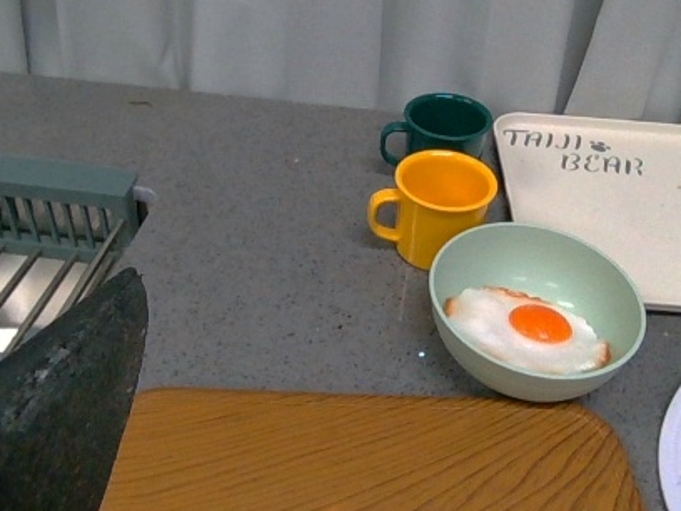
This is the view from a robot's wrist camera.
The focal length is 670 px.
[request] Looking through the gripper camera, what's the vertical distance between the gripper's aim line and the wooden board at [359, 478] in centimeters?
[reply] 25.0 cm down
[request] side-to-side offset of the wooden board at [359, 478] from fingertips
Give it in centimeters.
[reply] 0.8 cm left
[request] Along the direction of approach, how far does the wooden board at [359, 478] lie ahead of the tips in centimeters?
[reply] about 14.8 cm
